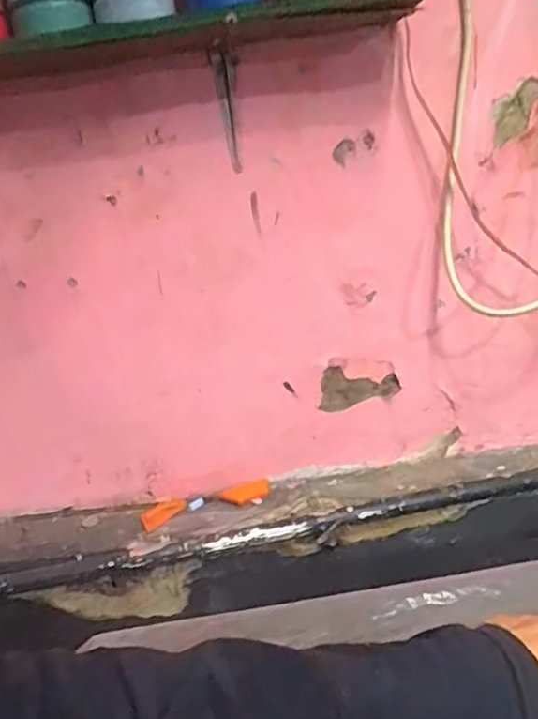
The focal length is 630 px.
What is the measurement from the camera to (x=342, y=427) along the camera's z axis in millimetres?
924

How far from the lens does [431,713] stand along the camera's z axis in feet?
0.942

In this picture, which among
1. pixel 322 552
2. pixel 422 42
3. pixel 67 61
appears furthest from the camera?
pixel 322 552

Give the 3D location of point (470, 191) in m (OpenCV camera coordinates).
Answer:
(0.261, -0.219, 0.829)

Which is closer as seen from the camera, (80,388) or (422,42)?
(422,42)

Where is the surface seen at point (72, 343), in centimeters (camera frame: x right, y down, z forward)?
(-27.0, -2.2, 84.9)

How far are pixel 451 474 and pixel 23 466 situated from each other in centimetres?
62.1

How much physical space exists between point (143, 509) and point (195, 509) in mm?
80

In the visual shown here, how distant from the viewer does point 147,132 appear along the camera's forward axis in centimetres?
79.2

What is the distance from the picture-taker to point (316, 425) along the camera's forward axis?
0.917m

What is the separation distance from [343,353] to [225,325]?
6.70 inches

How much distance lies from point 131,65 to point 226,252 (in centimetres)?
25.1

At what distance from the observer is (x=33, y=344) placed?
84.9 centimetres

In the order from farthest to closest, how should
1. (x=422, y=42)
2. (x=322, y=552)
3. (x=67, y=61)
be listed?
(x=322, y=552) > (x=422, y=42) > (x=67, y=61)

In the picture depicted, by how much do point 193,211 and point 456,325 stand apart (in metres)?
0.394

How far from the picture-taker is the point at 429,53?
776mm

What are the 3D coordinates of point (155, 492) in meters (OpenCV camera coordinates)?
(-0.168, 0.195, 0.915)

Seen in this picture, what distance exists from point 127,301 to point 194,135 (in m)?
0.234

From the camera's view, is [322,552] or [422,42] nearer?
[422,42]

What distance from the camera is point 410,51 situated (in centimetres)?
76.8

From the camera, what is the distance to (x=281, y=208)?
32.55 inches

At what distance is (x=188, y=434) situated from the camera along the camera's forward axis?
90.1cm

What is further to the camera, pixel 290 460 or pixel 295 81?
pixel 290 460
